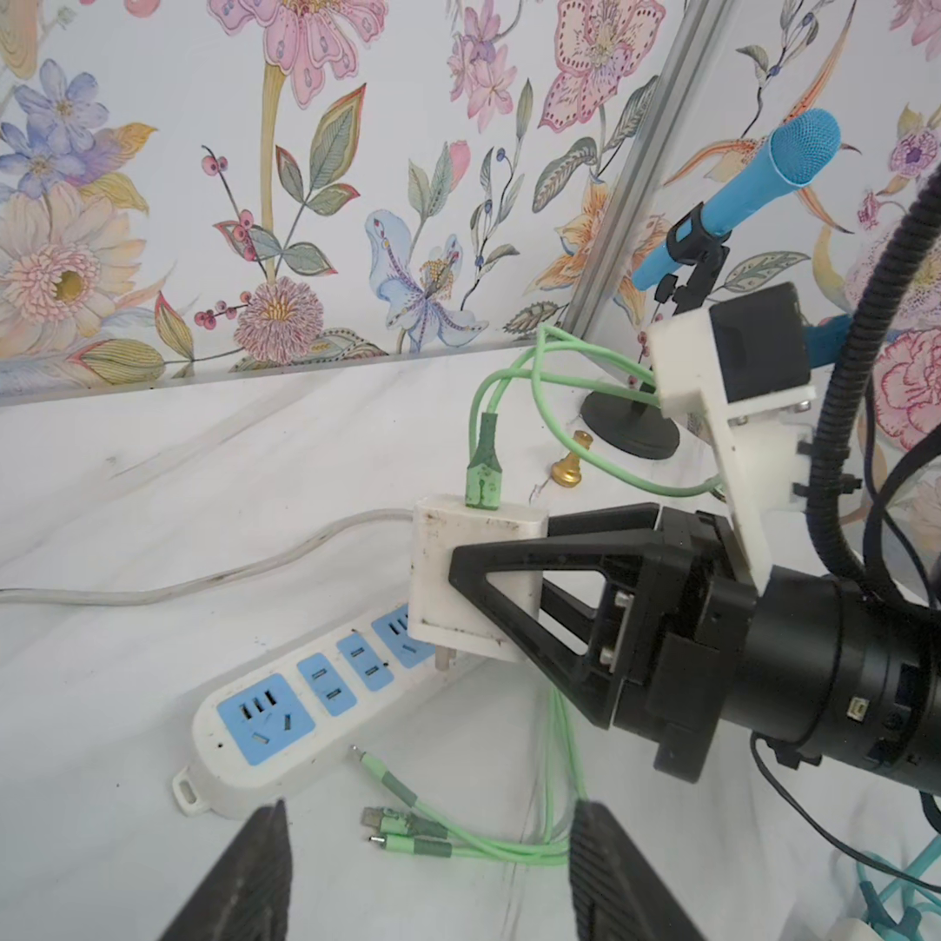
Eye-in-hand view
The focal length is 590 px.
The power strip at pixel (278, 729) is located 19.1 cm from the end effector's fingertips.
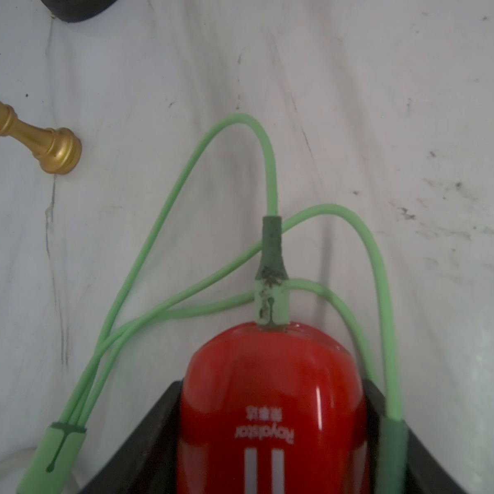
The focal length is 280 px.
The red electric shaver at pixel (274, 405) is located 3.2 cm from the end effector's fingertips.
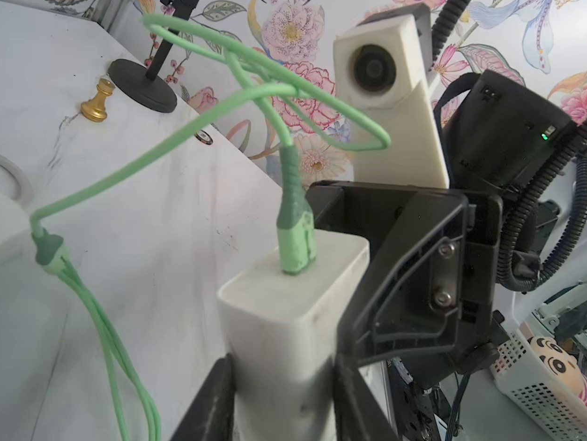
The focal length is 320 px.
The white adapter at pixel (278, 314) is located 3.0 cm from the end effector's fingertips.
